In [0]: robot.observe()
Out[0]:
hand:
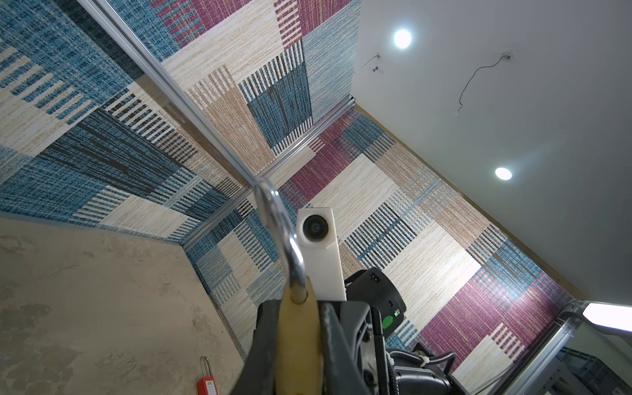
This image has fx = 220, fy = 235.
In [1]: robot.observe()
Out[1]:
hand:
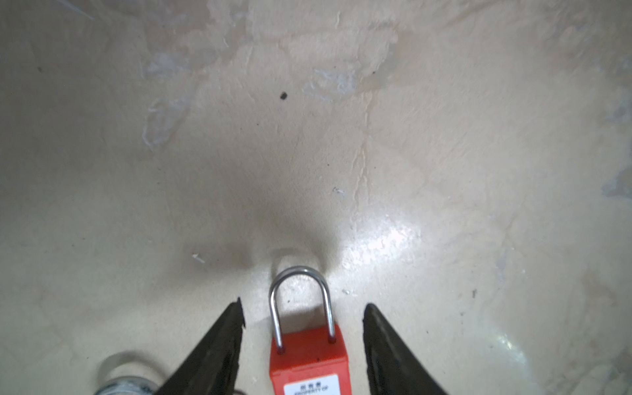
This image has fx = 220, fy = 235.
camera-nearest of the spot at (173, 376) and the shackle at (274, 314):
The spot at (173, 376)
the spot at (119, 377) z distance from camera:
11 cm
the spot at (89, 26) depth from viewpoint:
9 cm
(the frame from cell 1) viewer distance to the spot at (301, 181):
11 cm
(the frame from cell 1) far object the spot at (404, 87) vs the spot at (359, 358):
The spot at (359, 358)
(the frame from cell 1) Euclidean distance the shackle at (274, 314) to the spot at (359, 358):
6 cm
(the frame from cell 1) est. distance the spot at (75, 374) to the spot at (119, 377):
3 cm
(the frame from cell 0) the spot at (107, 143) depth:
49 cm
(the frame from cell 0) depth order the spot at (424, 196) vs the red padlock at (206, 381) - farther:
The spot at (424, 196)
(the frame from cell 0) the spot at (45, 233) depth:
45 cm
